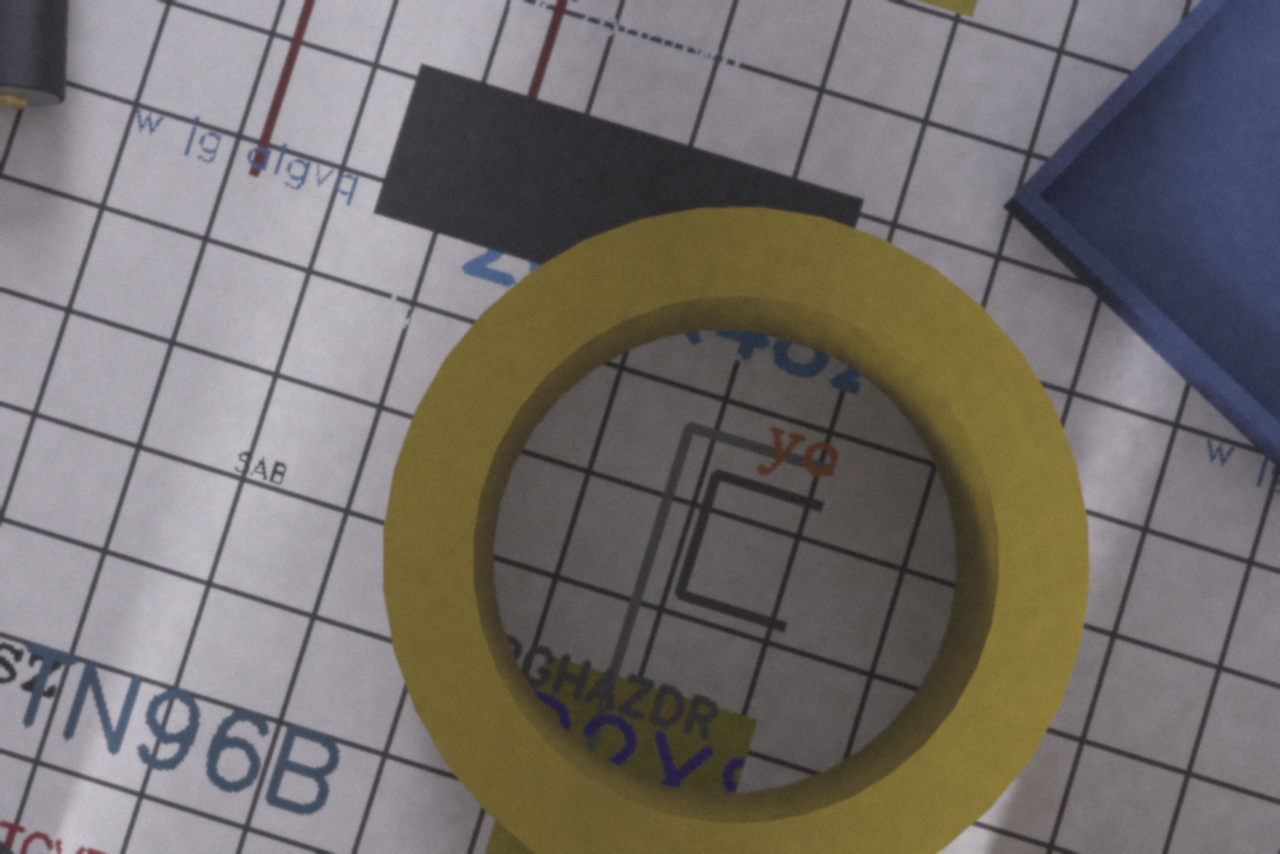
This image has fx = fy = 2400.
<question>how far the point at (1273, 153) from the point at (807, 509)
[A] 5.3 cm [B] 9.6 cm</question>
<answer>[B]</answer>
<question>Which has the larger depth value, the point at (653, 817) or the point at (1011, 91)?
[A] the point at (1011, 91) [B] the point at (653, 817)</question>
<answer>[A]</answer>
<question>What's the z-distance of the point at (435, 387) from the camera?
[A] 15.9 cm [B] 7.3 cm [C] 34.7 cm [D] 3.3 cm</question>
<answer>[C]</answer>
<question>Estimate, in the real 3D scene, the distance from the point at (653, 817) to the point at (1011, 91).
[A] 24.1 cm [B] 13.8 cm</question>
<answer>[B]</answer>
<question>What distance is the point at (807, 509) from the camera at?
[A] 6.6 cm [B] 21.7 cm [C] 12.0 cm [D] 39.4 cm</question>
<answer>[D]</answer>
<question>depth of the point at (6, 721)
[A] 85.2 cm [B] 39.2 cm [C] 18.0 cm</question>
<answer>[B]</answer>
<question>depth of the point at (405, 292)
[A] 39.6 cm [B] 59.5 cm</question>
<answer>[A]</answer>
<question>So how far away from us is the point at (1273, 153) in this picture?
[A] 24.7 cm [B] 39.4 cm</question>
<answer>[B]</answer>
